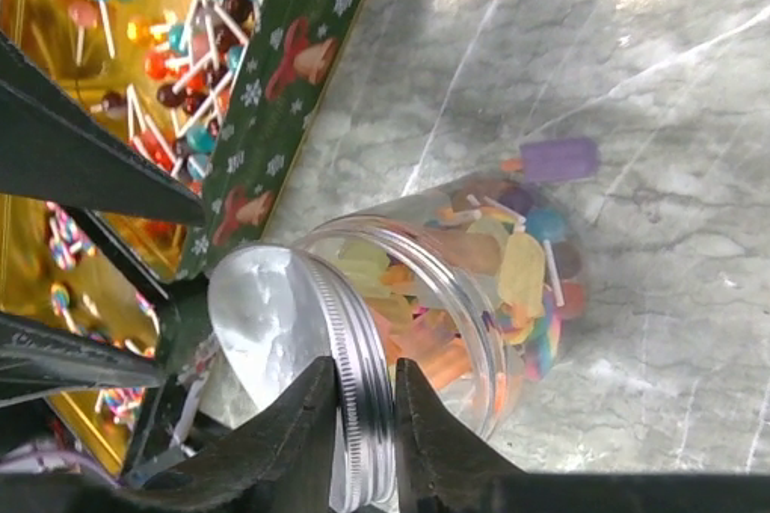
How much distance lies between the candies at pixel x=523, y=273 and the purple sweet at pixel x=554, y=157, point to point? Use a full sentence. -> The candies and the purple sweet are 5.8 cm apart.
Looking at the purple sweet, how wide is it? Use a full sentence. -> For the purple sweet, the width is 1.6 cm.
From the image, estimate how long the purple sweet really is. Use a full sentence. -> A ruler laid along the purple sweet would read about 3.6 cm.
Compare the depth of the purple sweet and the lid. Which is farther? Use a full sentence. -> As for the purple sweet and the lid, the farther away is the purple sweet.
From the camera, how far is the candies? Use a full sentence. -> The candies sit 19.2 cm from the camera.
